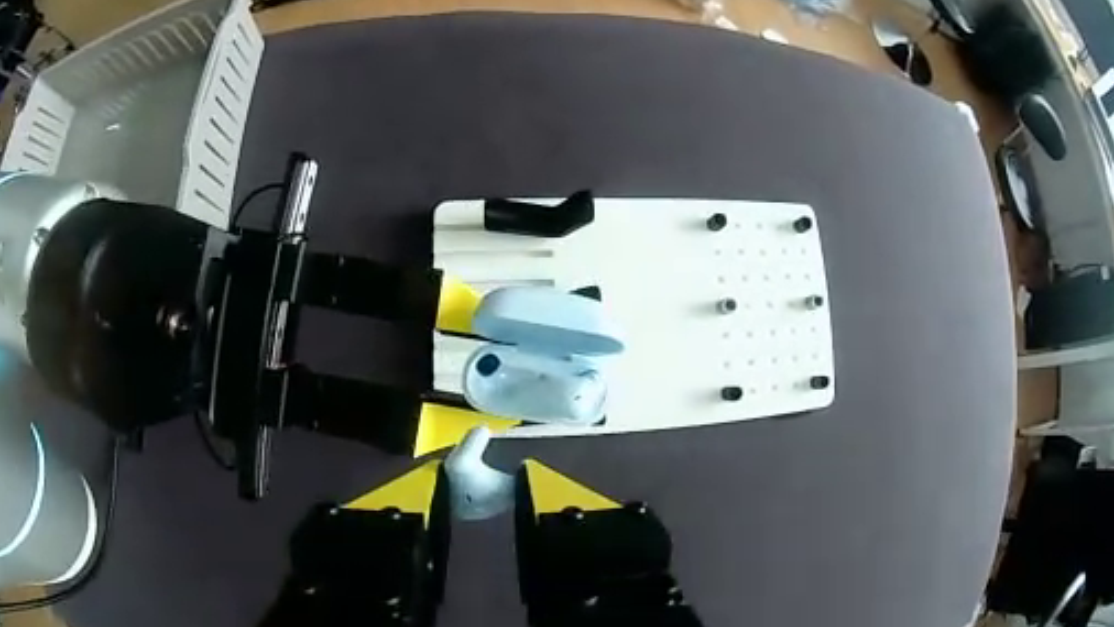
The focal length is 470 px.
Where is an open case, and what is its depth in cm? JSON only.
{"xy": [538, 383], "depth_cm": 14.6}
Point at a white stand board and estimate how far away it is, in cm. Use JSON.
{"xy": [756, 315], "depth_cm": 29.6}
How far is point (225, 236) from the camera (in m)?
0.145
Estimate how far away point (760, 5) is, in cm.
121.4
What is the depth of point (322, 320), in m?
0.312
